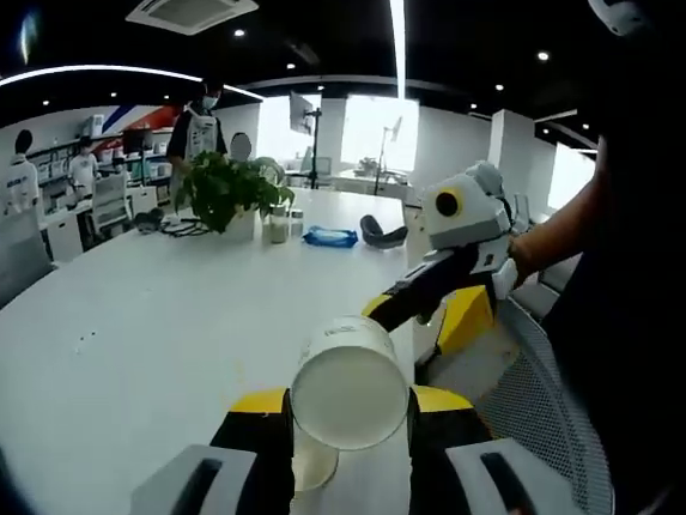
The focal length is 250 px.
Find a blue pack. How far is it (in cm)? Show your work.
Position in the image: (328, 237)
Opposite edges: (306, 234), (357, 240)
Apparent size = sqrt((357 - 306)^2 + (240 - 234)^2) = 51 px
Real size: about 17.1 cm
Depth = focal length * real size / apparent size = 250 * 17.1 / 51 = 83.8 cm
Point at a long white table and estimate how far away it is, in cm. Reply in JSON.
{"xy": [151, 332], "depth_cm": 36.0}
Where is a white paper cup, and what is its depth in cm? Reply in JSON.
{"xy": [350, 395], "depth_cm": 9.9}
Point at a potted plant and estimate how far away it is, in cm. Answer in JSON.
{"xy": [231, 189], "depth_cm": 66.5}
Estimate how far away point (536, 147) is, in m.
3.509
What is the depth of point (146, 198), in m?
2.282
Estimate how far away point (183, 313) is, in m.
0.431
